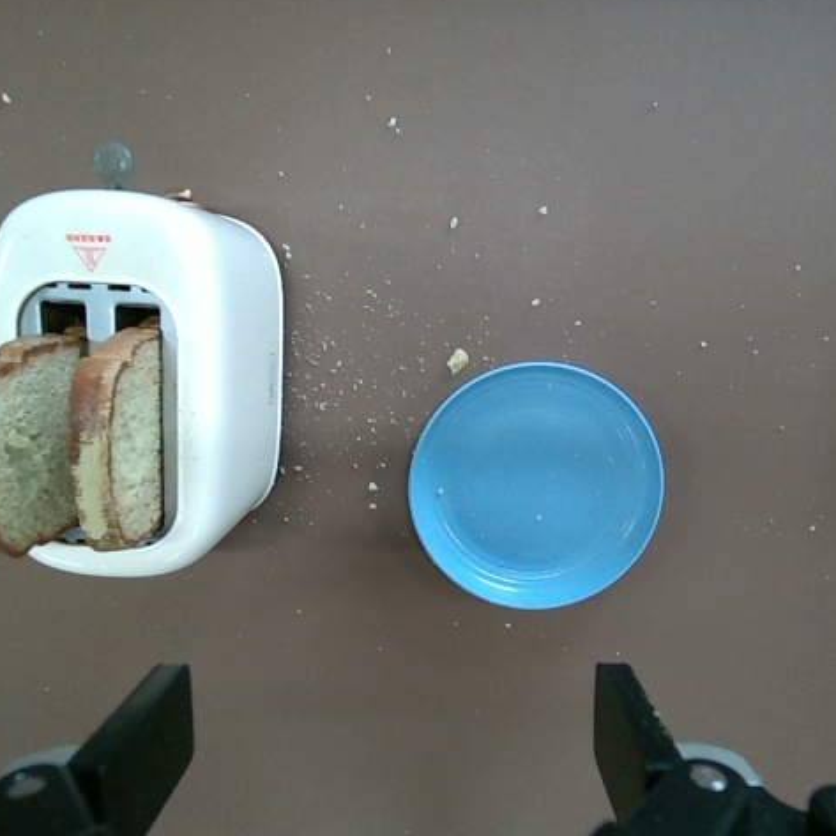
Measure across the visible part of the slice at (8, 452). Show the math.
Physical span ≈ 10.4 cm
Edge pixels: (4, 552), (13, 341)
Span in the image = √((13 - 4)² + (552 - 341)²) = 211 px
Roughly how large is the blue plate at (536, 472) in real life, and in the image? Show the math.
Physical span ≈ 19.6 cm
Edge pixels: (447, 574), (626, 396)
Span in the image = √((626 - 447)² + (574 - 396)²) = 252 px
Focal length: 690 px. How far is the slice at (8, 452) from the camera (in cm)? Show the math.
Depth = focal length × physical span / span in the image = 690 × 10.4 / 211 = 34.0 cm
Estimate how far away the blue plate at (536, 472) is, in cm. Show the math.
Depth = focal length × physical span / span in the image = 690 × 19.6 / 252 = 53.7 cm
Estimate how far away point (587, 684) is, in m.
0.58
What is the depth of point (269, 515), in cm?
55.8
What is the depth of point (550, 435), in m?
0.54
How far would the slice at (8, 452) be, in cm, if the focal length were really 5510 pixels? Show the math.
Depth = focal length × physical span / span in the image = 5510 × 10.4 / 211 = 271.6 cm
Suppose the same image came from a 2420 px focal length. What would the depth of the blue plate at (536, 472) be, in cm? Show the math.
Depth = focal length × physical span / span in the image = 2420 × 19.6 / 252 = 188.2 cm
